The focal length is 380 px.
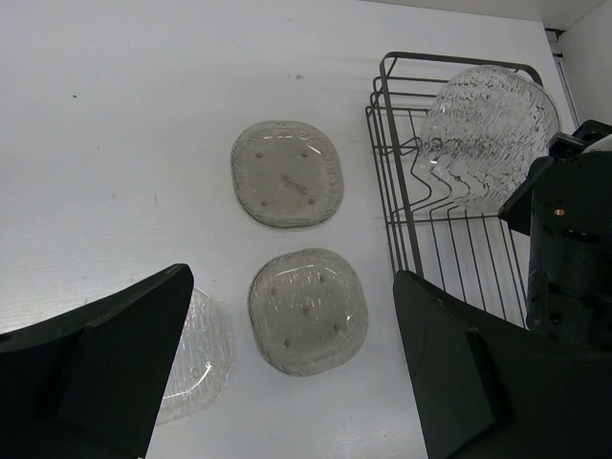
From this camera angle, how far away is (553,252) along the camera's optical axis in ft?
0.639

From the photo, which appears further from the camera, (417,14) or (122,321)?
(417,14)

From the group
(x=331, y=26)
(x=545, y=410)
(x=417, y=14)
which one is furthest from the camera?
(x=417, y=14)

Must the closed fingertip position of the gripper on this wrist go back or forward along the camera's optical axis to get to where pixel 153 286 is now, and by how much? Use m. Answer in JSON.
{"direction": "back", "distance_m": 0.032}

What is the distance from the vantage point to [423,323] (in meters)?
0.113

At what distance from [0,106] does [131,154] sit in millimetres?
144

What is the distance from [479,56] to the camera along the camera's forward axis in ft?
2.138

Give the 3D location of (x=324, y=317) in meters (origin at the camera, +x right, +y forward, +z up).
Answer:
(0.023, 0.468, -0.106)

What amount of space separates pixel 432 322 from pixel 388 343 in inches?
16.00

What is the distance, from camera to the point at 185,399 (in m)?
0.404

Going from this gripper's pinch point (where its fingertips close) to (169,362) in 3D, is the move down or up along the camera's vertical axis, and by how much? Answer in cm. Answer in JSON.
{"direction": "down", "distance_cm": 2.9}

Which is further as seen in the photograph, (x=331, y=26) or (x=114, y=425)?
(x=331, y=26)

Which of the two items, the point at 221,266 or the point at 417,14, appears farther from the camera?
the point at 417,14

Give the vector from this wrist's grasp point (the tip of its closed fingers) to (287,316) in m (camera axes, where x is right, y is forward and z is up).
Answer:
(-0.016, 0.306, -0.085)

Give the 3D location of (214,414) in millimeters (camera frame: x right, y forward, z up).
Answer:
(-100, 409, -199)

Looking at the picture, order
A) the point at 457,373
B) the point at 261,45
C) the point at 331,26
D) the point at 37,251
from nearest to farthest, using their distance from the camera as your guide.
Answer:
1. the point at 457,373
2. the point at 37,251
3. the point at 261,45
4. the point at 331,26

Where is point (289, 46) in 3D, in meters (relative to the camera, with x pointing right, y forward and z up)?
(-0.024, 0.541, 0.270)

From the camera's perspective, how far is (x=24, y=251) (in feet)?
1.280

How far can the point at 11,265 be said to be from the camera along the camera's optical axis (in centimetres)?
38.4

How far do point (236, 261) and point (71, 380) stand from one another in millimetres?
379

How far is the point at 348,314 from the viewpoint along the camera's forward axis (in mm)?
477

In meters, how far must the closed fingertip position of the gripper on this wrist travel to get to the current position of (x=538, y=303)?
0.173

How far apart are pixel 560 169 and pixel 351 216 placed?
0.326 m

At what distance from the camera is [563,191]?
184mm

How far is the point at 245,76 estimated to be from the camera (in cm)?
51.0

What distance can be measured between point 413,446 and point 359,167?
370 millimetres

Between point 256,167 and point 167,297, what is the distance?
0.374 meters
